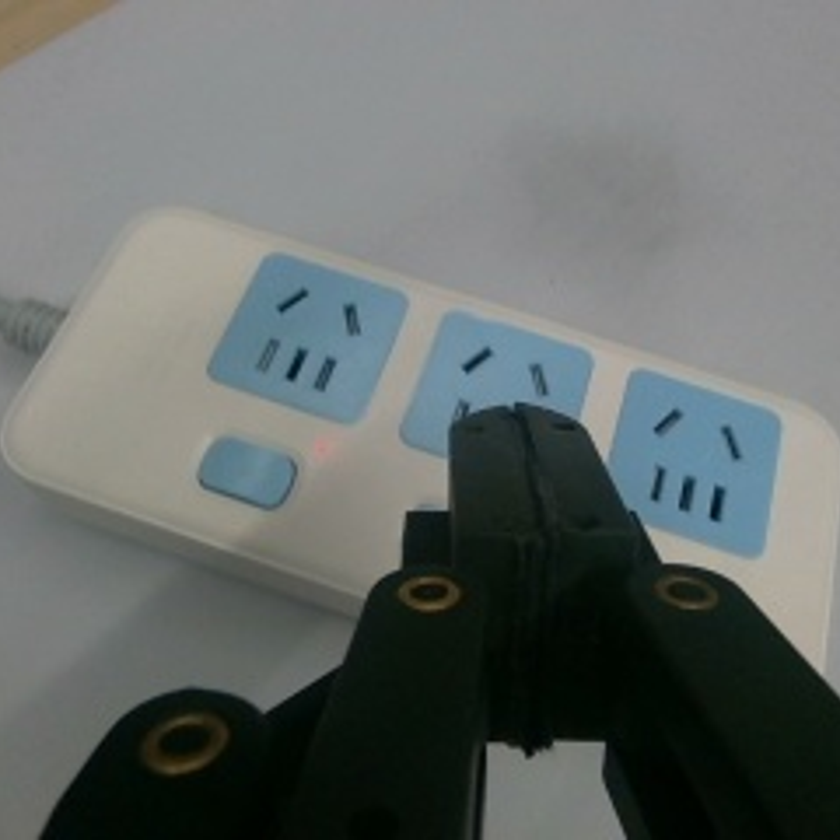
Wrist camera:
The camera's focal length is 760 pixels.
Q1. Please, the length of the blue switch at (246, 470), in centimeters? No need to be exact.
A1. 2 centimeters

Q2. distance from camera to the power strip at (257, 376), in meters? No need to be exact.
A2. 0.16 meters

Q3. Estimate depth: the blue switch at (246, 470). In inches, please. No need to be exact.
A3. 6 inches

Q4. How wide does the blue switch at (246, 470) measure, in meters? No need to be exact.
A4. 0.01 meters

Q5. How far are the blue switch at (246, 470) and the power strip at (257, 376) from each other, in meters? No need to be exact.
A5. 0.02 meters

